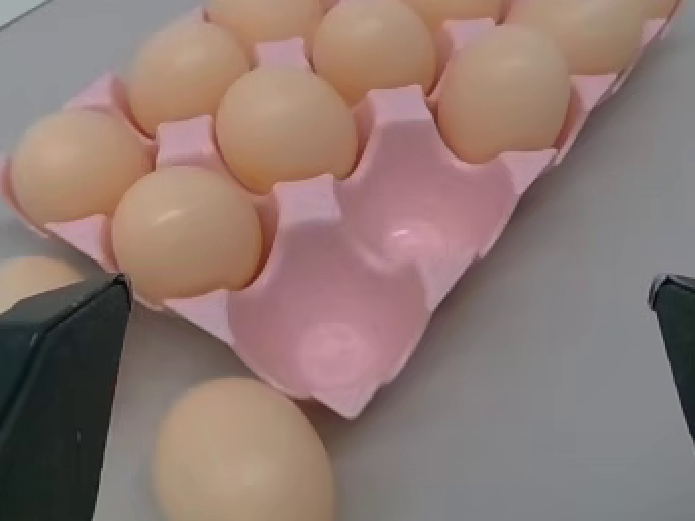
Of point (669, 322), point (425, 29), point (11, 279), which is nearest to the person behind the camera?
point (669, 322)

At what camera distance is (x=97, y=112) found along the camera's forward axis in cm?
22.3

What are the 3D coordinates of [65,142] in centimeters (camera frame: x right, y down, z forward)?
(-7.5, -3.1, 20.9)

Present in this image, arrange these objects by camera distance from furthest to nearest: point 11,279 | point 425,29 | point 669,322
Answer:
point 425,29 > point 11,279 > point 669,322

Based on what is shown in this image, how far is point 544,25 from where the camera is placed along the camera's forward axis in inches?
9.65

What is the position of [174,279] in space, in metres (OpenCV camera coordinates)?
(-0.041, 0.005, 0.190)

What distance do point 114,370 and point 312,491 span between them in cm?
7.8

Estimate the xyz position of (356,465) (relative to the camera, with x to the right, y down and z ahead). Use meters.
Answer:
(0.002, 0.049, 0.190)

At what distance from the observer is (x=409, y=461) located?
19.1cm

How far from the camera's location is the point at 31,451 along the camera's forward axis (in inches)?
2.69

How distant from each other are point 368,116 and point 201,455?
0.378 ft

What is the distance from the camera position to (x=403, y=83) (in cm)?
23.8

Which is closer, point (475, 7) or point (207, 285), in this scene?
point (207, 285)

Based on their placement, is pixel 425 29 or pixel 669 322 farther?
pixel 425 29

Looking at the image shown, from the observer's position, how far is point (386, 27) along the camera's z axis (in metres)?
0.238

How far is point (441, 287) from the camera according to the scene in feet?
0.643

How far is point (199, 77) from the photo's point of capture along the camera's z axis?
0.756ft

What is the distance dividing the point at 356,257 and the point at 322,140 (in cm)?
3.5

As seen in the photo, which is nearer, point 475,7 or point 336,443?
point 336,443

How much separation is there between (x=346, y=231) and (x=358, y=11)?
0.074m

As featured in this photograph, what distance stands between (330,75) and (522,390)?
107mm

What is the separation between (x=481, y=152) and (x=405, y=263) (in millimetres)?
43

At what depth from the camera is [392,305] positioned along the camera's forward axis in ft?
0.668
